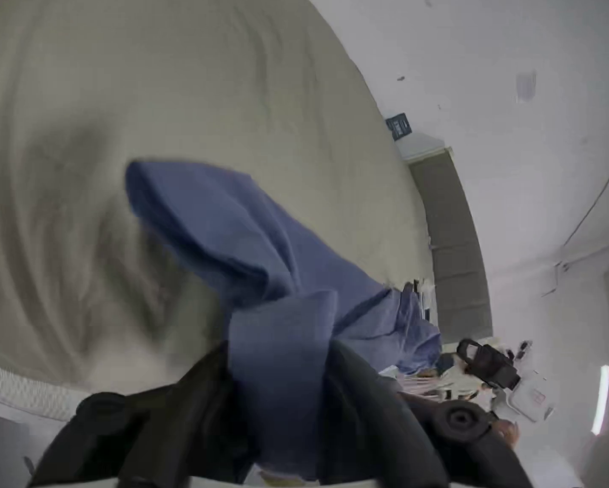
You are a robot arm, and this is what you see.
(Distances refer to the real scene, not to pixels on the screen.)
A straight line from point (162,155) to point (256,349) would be 13 centimetres long.
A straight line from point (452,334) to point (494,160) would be 139 centimetres long.
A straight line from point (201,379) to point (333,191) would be 30 centimetres long.
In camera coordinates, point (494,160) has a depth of 143 centimetres.
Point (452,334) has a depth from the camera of 97 centimetres.
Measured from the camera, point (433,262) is 115 centimetres away.
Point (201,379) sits 7 centimetres from the camera.
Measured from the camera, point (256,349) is 8 centimetres away.
